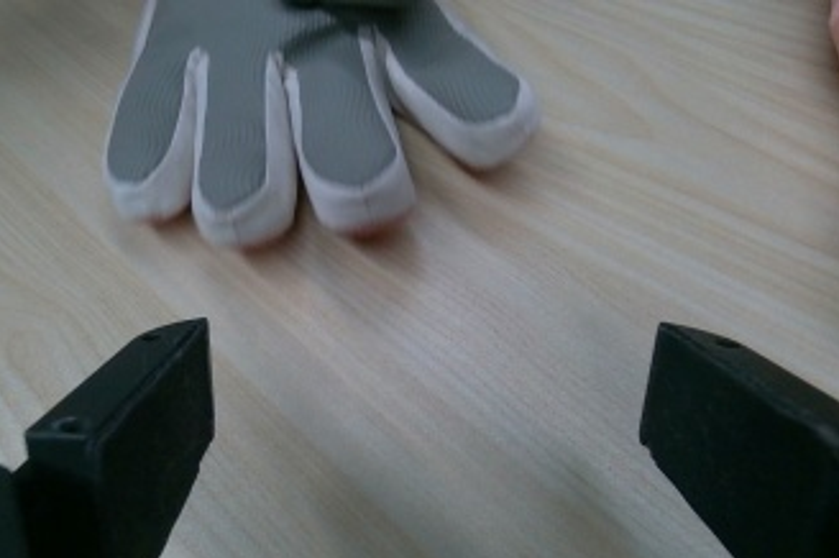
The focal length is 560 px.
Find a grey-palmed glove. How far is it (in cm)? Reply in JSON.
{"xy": [267, 80], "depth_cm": 15.8}
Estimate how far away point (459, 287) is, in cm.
14.5
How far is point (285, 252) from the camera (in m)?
0.157
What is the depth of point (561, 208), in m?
0.155
